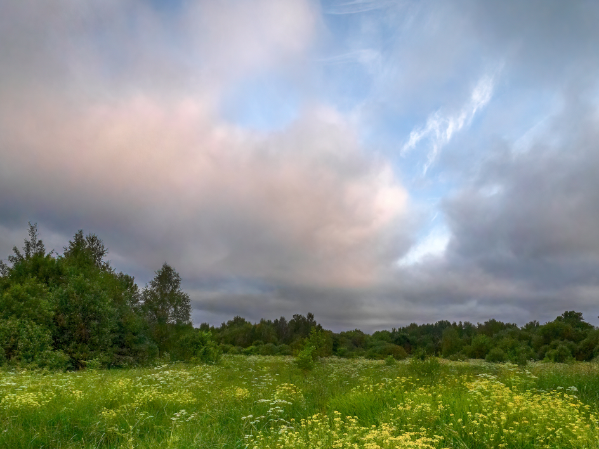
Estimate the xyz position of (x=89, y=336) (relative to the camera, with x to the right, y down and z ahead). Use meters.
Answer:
(-12.16, 6.65, 23.29)

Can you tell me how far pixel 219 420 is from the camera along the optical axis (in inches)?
282

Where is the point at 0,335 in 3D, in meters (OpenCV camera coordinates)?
(-14.12, 5.40, 19.14)

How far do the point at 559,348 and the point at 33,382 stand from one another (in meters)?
45.1

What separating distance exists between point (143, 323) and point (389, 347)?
3603 cm

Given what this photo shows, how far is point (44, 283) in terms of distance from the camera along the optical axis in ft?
81.4

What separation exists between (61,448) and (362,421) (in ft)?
15.5

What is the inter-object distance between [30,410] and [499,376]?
39.4 ft

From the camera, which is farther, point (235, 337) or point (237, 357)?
point (235, 337)

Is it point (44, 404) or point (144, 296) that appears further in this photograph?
point (144, 296)

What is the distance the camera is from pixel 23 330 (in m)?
19.6

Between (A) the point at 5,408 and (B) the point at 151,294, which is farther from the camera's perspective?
(B) the point at 151,294

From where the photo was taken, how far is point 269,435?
5662mm

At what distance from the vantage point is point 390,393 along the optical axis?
27.5 feet

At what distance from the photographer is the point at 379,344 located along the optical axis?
206 feet

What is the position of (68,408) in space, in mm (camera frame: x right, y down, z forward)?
(-4444, 3594, 7639)

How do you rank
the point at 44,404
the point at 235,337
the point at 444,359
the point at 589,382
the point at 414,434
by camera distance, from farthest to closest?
the point at 235,337
the point at 444,359
the point at 589,382
the point at 44,404
the point at 414,434

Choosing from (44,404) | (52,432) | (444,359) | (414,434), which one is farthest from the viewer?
(444,359)

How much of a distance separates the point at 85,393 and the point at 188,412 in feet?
10.2

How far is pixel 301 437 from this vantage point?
505cm

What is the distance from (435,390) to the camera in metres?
8.08

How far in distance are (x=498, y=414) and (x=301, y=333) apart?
7408cm

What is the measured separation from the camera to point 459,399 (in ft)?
23.0
